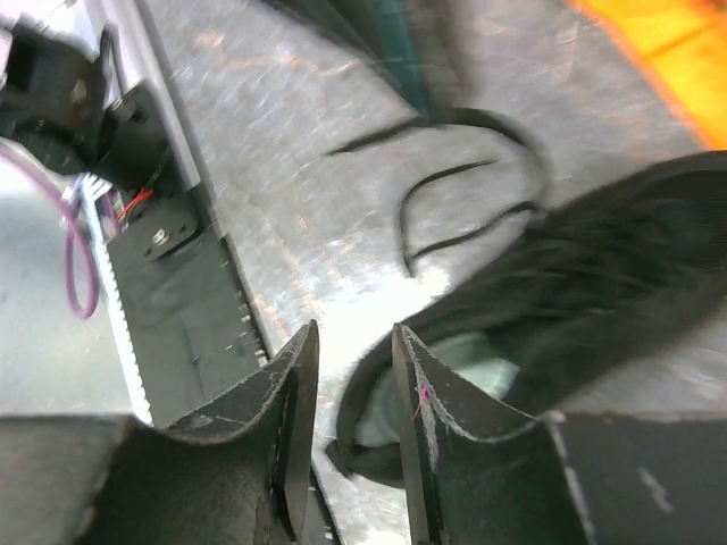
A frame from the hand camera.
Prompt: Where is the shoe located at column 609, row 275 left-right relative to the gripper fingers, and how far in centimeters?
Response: 11.2 cm right

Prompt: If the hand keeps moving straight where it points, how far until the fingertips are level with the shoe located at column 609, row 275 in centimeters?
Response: 4.4 cm

